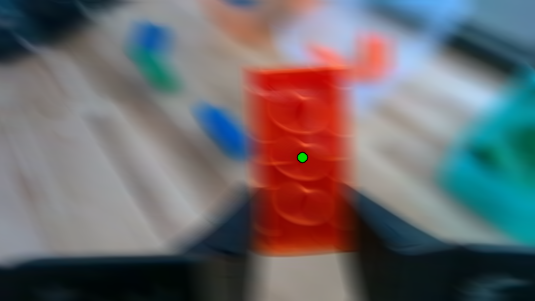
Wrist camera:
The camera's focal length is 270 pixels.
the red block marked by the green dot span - 63 millimetres
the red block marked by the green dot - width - 31 millimetres
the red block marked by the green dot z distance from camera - 96 millimetres
